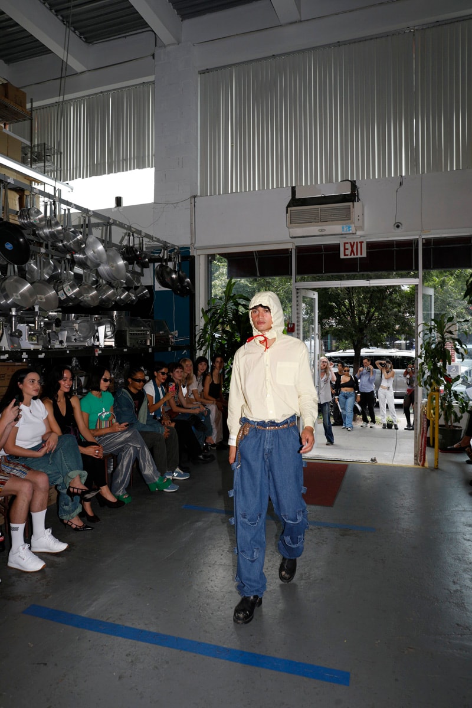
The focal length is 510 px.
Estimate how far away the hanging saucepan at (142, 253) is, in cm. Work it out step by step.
Opposite edges: (139, 237), (146, 268)
Real span ≈ 36.8 cm
Apparent span = √((146 − 139)² + (268 − 237)²) = 32 px
Depth = focal length × real span / apparent span = 510 × 36.8 / 32 = 586.5 cm
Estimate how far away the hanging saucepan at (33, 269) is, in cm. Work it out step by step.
Opposite edges: (32, 256), (34, 282)
Real span ≈ 24.0 cm
Apparent span = √((34 − 32)² + (282 − 256)²) = 26 px
Depth = focal length × real span / apparent span = 510 × 24.0 / 26 = 470.8 cm
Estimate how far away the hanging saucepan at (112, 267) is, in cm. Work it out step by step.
Opposite edges: (113, 247), (113, 283)
Real span ≈ 37.6 cm
Apparent span = 283 − 247 = 36 px
Depth = focal length × real span / apparent span = 510 × 37.6 / 36 = 532.7 cm
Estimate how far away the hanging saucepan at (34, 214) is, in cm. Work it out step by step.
Opposite edges: (33, 198), (37, 227)
Real span ≈ 27.7 cm
Apparent span = √((37 − 33)² + (227 − 198)²) = 29 px
Depth = focal length × real span / apparent span = 510 × 27.7 / 29 = 487.1 cm
